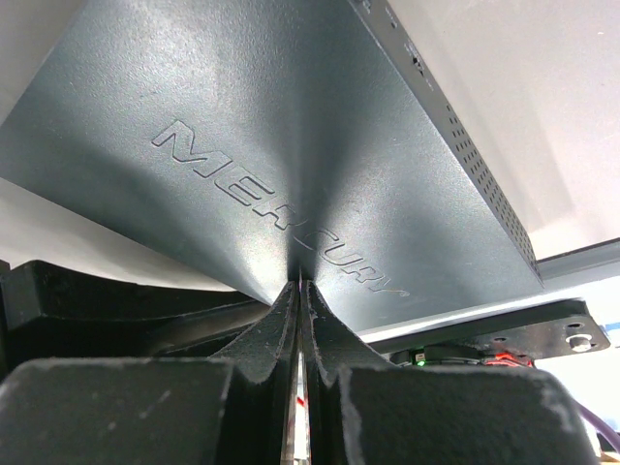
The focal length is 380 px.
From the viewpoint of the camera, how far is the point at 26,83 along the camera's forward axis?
0.341ft

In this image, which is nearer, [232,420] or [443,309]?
[232,420]

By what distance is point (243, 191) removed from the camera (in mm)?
104

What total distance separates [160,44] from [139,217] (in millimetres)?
60

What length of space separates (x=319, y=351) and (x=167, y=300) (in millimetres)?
98

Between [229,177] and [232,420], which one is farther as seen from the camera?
[229,177]

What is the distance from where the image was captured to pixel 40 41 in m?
0.09

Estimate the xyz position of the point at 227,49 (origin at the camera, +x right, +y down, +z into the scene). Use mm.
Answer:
(-15, -34, 70)

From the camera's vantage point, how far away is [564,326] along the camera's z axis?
8.54 inches

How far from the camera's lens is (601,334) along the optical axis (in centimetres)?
22.7

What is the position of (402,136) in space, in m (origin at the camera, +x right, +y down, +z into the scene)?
(0.021, -0.022, 0.084)

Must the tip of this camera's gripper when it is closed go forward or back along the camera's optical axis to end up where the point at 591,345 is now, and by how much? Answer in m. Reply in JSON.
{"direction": "forward", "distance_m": 0.090}

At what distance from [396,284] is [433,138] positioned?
0.237 feet

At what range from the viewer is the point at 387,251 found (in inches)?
4.91

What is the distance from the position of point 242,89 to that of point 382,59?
0.092 feet

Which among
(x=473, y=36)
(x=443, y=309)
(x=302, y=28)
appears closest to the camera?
(x=302, y=28)

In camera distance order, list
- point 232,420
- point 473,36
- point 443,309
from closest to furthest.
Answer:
point 232,420
point 473,36
point 443,309

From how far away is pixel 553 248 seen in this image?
0.16m

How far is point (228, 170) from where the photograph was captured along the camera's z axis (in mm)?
98

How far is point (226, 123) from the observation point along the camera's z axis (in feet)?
0.28

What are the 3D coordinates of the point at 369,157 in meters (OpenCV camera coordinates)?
(0.014, -0.019, 0.091)

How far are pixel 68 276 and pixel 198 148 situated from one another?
0.07 m

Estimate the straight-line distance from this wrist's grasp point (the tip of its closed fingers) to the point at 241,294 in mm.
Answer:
47

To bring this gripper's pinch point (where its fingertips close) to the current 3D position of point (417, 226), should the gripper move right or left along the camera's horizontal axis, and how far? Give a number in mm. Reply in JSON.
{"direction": "right", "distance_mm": 35}

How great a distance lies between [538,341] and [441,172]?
20.1 cm

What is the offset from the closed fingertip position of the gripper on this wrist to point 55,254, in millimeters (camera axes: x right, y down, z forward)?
(-123, -11, 38)
